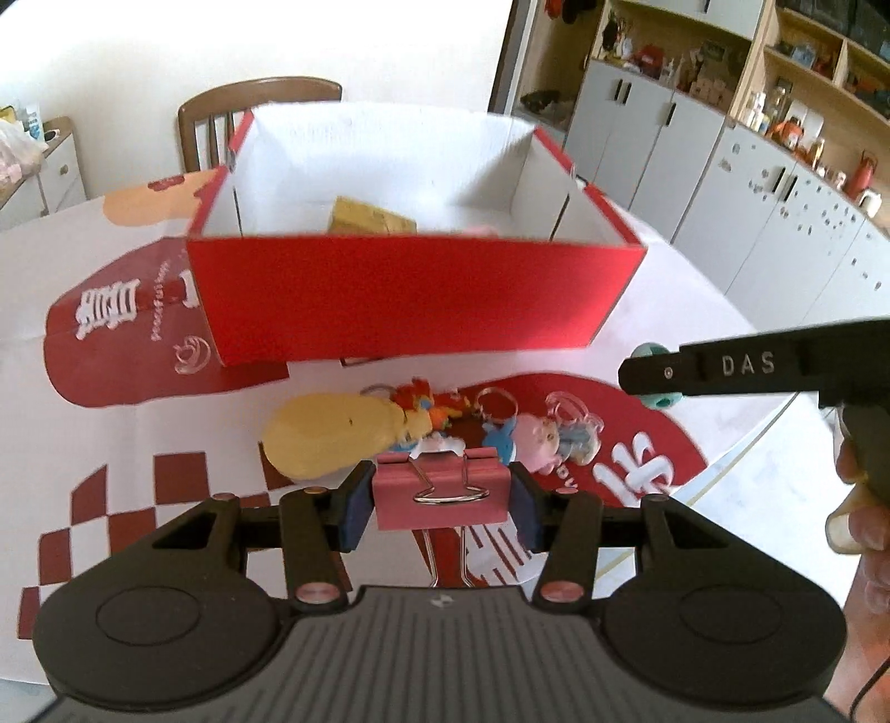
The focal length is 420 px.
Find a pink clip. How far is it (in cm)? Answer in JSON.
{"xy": [434, 490], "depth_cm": 13.5}
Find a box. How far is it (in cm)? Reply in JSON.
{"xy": [285, 290], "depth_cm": 21.1}
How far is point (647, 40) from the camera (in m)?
1.723
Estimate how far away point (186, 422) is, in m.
0.216
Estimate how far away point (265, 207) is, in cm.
36.7
